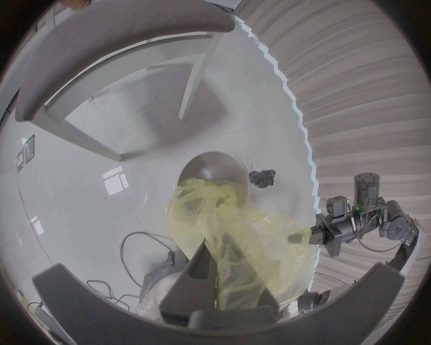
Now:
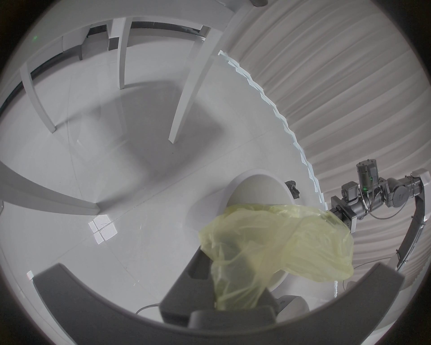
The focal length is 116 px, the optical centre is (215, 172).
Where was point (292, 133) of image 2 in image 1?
[305, 130]
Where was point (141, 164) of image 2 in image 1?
[155, 132]
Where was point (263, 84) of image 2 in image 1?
[288, 74]
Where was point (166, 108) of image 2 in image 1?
[182, 89]
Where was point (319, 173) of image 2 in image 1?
[322, 176]
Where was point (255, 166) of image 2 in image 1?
[249, 150]
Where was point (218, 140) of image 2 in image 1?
[220, 122]
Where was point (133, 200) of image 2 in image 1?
[145, 155]
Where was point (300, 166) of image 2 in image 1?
[303, 164]
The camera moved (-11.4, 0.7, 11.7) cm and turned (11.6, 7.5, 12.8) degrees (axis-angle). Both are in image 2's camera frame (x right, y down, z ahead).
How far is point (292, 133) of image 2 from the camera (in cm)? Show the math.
In image 1: (305, 130)
Lens distortion: too large to triangulate
Depth ≈ 104.5 cm
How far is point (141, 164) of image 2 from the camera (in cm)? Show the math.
In image 1: (155, 132)
Lens distortion: too large to triangulate
Depth ≈ 32.5 cm
